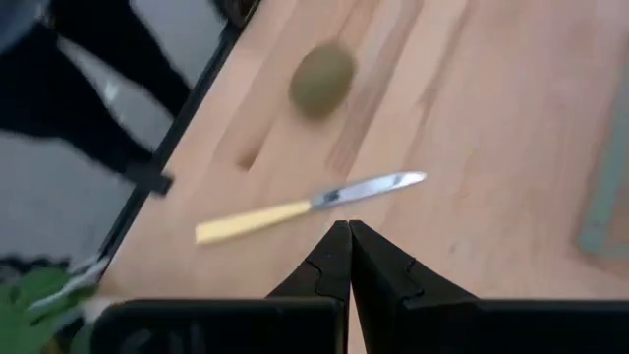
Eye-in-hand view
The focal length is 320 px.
Prompt: How far away does pixel column 445, row 221 sit from the point where this was shot?
Options: 51.8 centimeters | 27.6 centimeters
Response: 27.6 centimeters

Prompt: What depth would a depth sensor at the camera report for pixel column 264, row 84?
Options: 34.6 centimeters | 20.8 centimeters
Response: 34.6 centimeters

Prompt: What depth would a depth sensor at the camera report for pixel column 209, row 184?
Options: 52.6 centimeters | 32.3 centimeters
Response: 32.3 centimeters

